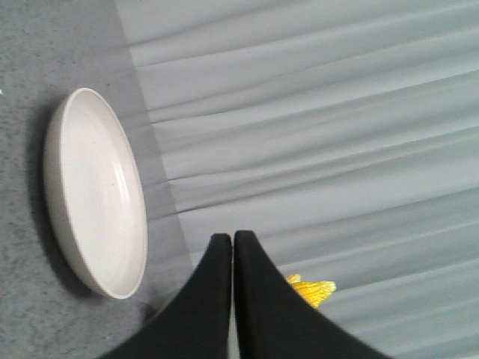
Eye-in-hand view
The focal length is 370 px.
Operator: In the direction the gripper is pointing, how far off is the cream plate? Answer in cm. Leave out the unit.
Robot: 23.6
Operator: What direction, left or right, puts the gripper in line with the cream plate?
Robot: left
